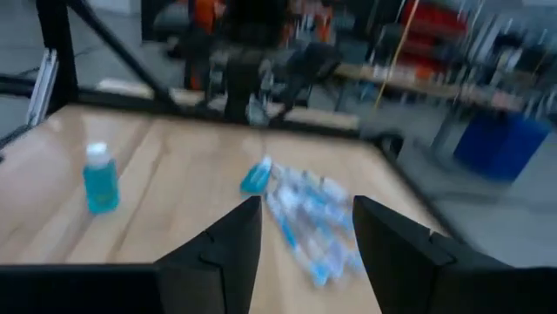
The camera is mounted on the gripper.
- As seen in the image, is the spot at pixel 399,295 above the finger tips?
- No.
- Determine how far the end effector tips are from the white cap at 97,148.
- I'd put it at 12.7 in.
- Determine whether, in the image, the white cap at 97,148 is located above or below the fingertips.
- In the image, the white cap at 97,148 is above the fingertips.
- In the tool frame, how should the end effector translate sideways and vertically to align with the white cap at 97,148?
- To center the white cap at 97,148 on the tool axis, the gripper moves 9.0 in left and 2.0 in down.
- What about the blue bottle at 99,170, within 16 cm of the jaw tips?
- no
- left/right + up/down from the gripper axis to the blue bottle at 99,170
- Move the gripper 9.1 in left and 3.1 in down.
